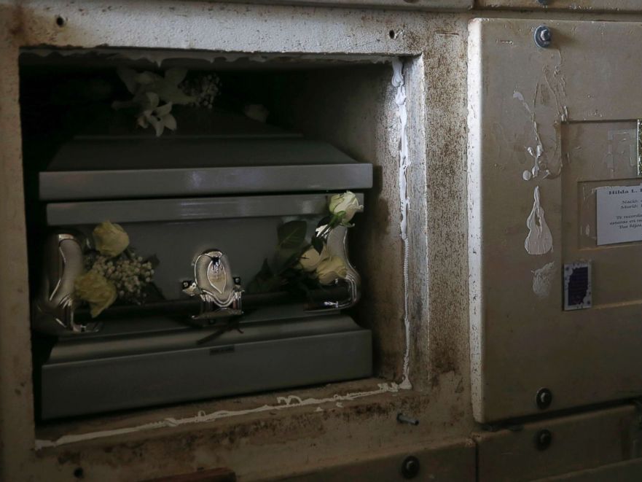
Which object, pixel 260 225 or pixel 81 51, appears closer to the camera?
pixel 81 51

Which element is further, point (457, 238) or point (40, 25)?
point (457, 238)

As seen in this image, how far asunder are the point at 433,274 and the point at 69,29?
34.8 inches

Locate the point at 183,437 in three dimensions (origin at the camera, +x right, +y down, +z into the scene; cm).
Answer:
(-27, 38, 156)

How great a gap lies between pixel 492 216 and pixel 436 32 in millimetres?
410

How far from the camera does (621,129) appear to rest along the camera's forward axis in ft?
6.13

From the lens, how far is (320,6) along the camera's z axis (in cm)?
159

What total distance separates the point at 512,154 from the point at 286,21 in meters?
0.57

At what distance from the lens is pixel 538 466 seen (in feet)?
6.09

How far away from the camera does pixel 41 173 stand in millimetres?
1548

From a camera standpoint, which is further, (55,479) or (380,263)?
(380,263)

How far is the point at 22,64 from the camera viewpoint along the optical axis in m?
1.71

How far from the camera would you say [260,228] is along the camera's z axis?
1808 millimetres

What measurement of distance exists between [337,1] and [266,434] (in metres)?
0.87

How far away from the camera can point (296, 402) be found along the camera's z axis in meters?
1.73

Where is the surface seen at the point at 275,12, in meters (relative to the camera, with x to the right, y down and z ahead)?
(-0.09, -0.44, 1.56)

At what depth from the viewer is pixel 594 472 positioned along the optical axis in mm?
1903

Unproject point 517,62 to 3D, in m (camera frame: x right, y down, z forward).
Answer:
(0.42, -0.38, 1.75)

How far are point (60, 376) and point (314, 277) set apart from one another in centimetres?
58

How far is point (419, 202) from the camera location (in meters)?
1.76

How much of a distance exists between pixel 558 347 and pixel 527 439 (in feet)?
0.72
